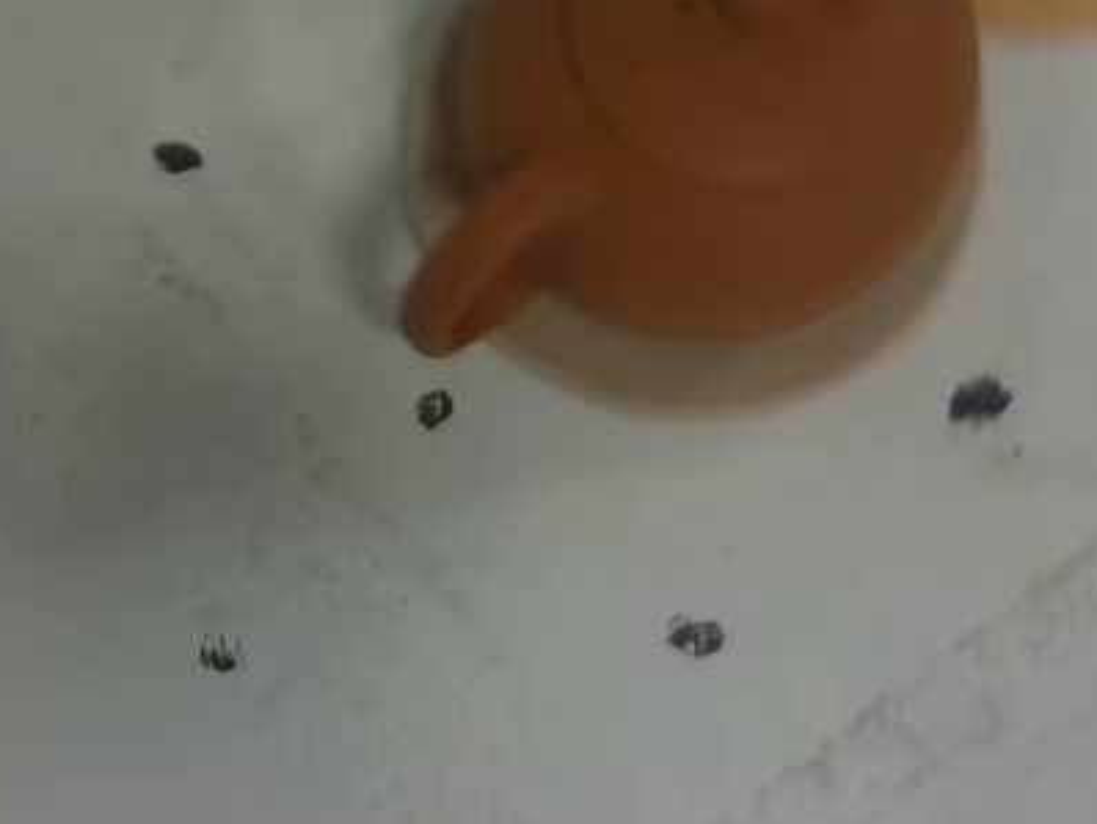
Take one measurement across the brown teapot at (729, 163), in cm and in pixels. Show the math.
Physical size ≈ 8.2 cm
Opposite edges: (467, 163), (957, 163)
Size in pixels = 957 - 467 = 490 px
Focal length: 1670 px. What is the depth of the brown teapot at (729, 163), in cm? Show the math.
Distance = focal length * physical size / size in pixels = 1670 * 8.2 / 490 = 27.9 cm
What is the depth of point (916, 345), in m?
0.329
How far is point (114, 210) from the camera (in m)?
0.332
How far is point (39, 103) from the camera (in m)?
0.334
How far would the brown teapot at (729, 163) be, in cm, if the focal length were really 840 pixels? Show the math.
Distance = focal length * physical size / size in pixels = 840 * 8.2 / 490 = 14.1 cm
